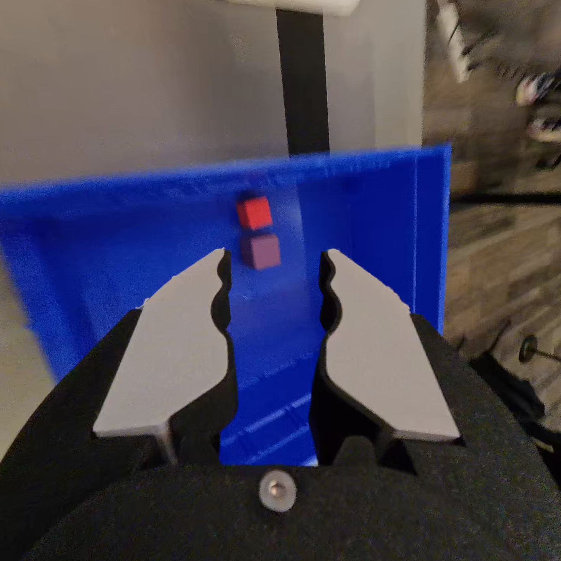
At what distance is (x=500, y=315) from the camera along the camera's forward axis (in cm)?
219.7

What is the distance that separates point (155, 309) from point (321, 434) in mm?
58

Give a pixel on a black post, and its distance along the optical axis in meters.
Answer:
[302,77], 0.271 meters

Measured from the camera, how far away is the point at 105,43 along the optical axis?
196 millimetres

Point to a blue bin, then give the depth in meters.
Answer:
(130,253), 0.229 meters

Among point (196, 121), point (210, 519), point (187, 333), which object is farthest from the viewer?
point (196, 121)

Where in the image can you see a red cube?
(254, 212)

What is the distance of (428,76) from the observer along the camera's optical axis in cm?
133.1

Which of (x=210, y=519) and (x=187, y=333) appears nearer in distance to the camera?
(x=210, y=519)

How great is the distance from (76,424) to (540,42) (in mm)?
2559

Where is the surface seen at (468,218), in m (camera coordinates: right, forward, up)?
(1.045, 1.733, 0.342)

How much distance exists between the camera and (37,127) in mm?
189

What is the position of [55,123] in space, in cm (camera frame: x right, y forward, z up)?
(-14.2, 19.2, 10.0)

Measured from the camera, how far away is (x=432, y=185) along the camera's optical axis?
25.1cm

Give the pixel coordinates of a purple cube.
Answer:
[261, 251]

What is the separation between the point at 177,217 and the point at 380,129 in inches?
9.28

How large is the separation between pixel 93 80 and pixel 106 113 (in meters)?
0.019

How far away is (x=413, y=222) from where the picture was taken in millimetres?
274

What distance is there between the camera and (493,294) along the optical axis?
81.41 inches

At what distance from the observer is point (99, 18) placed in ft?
0.629

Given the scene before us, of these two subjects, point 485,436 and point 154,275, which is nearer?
point 485,436
